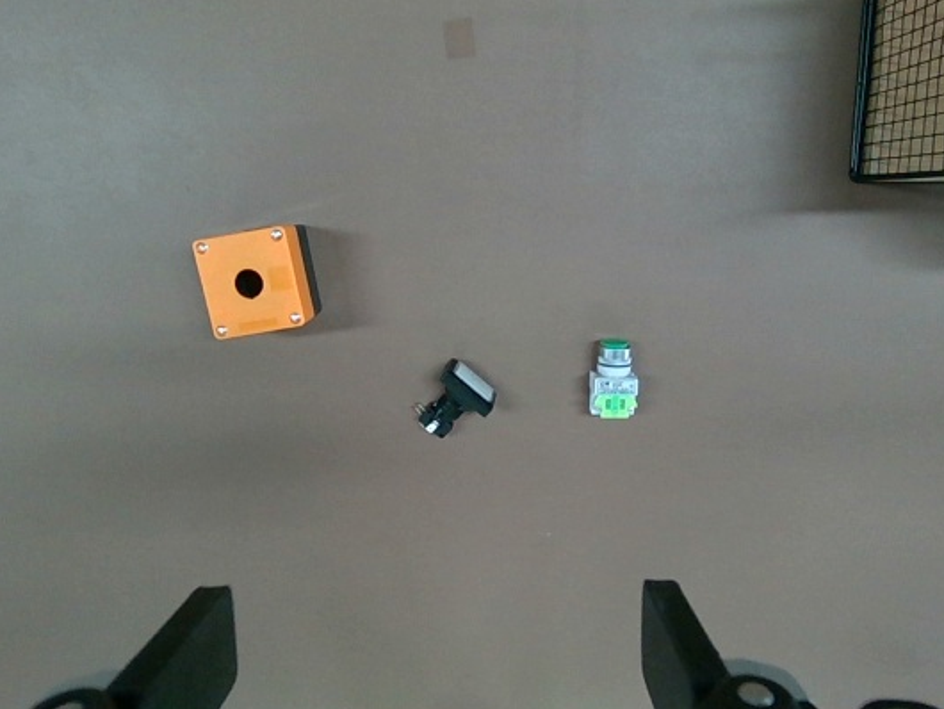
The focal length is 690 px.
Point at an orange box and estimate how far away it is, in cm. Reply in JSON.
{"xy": [257, 273], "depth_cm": 52.0}
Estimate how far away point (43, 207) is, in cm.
57.0
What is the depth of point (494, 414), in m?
0.61
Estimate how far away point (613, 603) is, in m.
0.65
